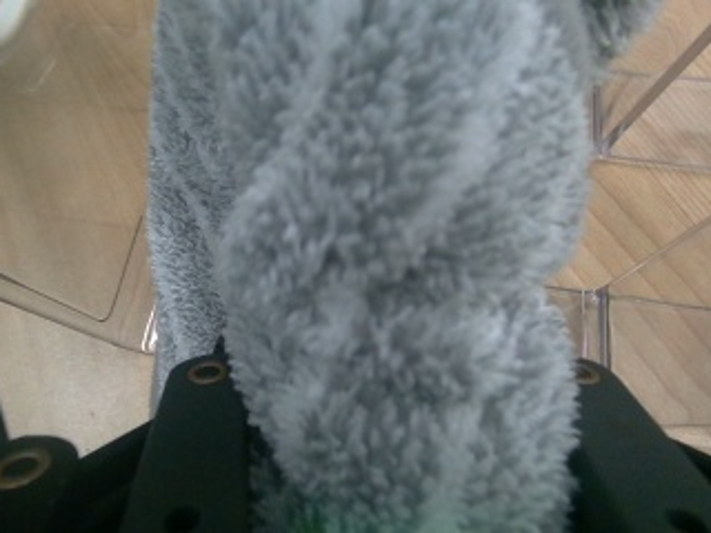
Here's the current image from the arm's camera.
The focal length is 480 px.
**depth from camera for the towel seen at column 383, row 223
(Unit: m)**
around 0.061 m

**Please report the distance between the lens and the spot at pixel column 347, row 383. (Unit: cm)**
around 6.3 cm

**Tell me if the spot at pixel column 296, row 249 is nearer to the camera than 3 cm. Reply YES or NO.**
NO

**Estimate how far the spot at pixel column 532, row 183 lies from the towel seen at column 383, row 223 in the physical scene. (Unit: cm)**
around 2.0 cm

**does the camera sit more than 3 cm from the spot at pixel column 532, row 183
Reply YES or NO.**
YES

